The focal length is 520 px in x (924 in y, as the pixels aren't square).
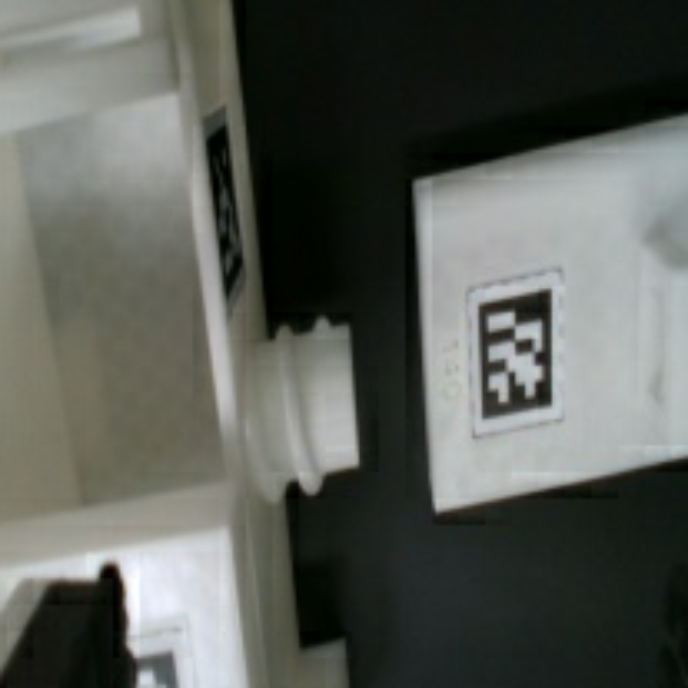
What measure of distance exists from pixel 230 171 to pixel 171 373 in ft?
0.162

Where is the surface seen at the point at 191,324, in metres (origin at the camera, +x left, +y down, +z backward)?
(0.046, -0.003, -0.158)

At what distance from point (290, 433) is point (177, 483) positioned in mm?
62

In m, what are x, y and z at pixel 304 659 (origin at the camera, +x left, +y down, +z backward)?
(0.013, 0.058, -0.174)

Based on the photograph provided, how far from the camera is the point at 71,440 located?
0.535 feet

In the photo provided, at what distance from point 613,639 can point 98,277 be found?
0.179 m

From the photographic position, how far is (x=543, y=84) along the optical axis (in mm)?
146

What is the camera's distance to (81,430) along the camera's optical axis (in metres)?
0.163

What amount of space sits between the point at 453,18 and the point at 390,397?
0.212 feet

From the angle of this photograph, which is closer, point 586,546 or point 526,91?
point 526,91

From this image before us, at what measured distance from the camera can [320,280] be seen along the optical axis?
15.6 centimetres

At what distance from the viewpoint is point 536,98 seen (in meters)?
0.147

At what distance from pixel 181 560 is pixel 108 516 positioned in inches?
0.74

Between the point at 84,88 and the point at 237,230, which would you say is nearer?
the point at 84,88

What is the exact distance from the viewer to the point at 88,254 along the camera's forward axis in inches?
6.06

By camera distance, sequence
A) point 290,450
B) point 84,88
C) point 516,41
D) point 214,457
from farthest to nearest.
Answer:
point 214,457 → point 516,41 → point 290,450 → point 84,88

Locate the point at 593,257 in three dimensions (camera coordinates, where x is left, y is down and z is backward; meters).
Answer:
(-0.069, -0.013, -0.143)

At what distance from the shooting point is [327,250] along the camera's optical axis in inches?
6.07

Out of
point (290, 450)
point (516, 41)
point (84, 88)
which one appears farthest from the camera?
point (516, 41)

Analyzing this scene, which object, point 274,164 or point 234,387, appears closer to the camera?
point 234,387

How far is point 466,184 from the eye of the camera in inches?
5.62

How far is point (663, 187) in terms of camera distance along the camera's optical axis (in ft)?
0.460

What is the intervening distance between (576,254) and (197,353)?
110mm
